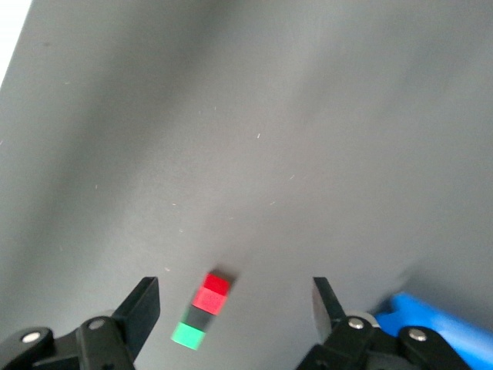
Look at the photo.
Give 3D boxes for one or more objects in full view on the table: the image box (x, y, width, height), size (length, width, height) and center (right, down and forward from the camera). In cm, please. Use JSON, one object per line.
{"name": "red black green block", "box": [171, 273, 59, 77], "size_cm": [11.0, 4.3, 3.5], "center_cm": [-6.5, 18.2, 43.2]}

